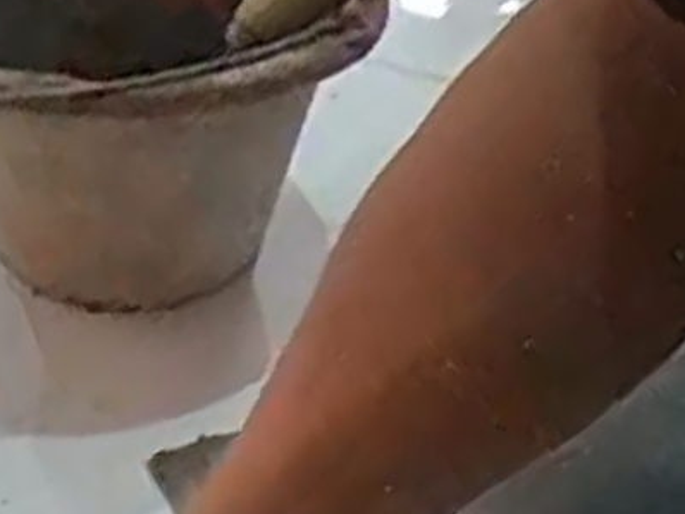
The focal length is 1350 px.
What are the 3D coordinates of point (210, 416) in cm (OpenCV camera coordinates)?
(-6.2, 7.6, 63.5)

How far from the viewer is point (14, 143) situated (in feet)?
1.89

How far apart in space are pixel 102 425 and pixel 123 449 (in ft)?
0.14

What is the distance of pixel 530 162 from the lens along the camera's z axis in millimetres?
364

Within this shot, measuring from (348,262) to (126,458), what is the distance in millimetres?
280

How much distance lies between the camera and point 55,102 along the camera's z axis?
1.864 feet

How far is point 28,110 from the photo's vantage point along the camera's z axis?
1.841ft

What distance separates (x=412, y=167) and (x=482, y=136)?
21 mm

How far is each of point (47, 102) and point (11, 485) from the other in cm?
17.6

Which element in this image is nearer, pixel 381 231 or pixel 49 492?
pixel 381 231

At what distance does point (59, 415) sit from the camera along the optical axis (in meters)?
0.66

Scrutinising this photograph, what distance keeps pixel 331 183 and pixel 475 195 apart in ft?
2.59

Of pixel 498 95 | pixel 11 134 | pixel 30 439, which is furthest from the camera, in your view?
pixel 30 439

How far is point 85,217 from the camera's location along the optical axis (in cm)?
64.3

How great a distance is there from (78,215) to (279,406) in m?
0.29

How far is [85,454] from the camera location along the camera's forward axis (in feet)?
2.03

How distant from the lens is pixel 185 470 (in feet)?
2.00

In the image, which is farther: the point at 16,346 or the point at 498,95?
the point at 16,346

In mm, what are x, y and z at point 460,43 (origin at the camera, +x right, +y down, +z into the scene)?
(104, -190, 1207)

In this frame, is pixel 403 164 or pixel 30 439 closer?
pixel 403 164

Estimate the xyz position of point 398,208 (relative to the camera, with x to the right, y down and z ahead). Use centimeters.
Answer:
(1.5, -1.3, 37.1)

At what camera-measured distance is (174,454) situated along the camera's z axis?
62.0 centimetres

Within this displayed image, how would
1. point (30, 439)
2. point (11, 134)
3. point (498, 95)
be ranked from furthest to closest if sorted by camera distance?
1. point (30, 439)
2. point (11, 134)
3. point (498, 95)
